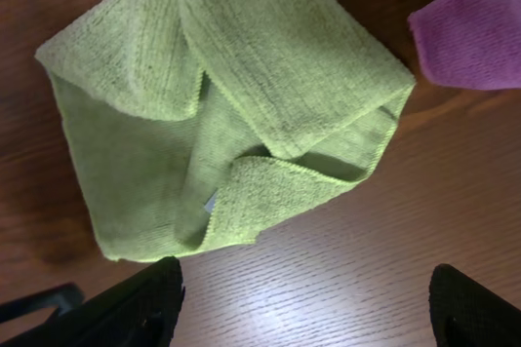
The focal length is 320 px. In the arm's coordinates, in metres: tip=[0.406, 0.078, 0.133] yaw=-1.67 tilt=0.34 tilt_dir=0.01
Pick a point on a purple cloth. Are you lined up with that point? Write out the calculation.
Purple cloth: at (500, 41)
Going straight down, the gripper lands at: (313, 205)
Offset right in the picture ≈ 0.095 m
Offset up in the picture ≈ 0.095 m
Picture right, in the arm's axes = (cos(yaw), sin(yaw)) = (cos(-1.67), sin(-1.67)) = (-0.099, -0.995)
Picture up, in the arm's axes = (-sin(yaw), cos(yaw)) = (0.995, -0.099)
Move = offset right · picture right + offset up · picture up = 0.095 · (-0.099, -0.995) + 0.095 · (0.995, -0.099) = (0.085, -0.104) m
New position = tip + move = (0.406, 0.078) + (0.085, -0.104) = (0.491, -0.026) m
Distance to move = √(0.085² + (-0.104)²) = 0.134 m
Lined up (within 0.02 m)? 0.134 ≥ 0.02, so no
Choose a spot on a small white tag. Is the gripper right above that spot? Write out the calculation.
Small white tag: at (209, 205)
Going straight down, the gripper lands at: (313, 205)
Offset right in the picture ≈ -0.072 m
Offset up in the picture ≈ -0.001 m
Picture right, in the arm's axes = (cos(yaw), sin(yaw)) = (cos(-1.67), sin(-1.67)) = (-0.099, -0.995)
Picture up, in the arm's axes = (-sin(yaw), cos(yaw)) = (0.995, -0.099)
Move = offset right · picture right + offset up · picture up = -0.072 · (-0.099, -0.995) + (-0.001) · (0.995, -0.099) = (0.006, 0.072) m
New position = tip + move = (0.406, 0.078) + (0.006, 0.072) = (0.412, 0.150) m
Distance to move = √(0.006² + 0.072²) = 0.072 m
Lined up (within 0.02 m)? 0.072 ≥ 0.02, so no
